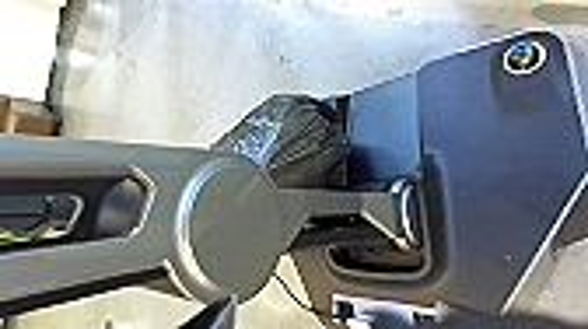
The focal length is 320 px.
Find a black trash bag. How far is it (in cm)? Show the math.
Position in the image: (288, 138)
Endpoints: (249, 114), (337, 164)
Size in the image = √((337 − 249)² + (164 − 114)²) = 101 px
Real size ≈ 19.4 cm
Distance = focal length × real size / size in the image = 320 × 19.4 / 101 = 61.5 cm
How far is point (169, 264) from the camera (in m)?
0.239
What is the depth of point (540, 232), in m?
0.466
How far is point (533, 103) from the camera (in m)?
0.502
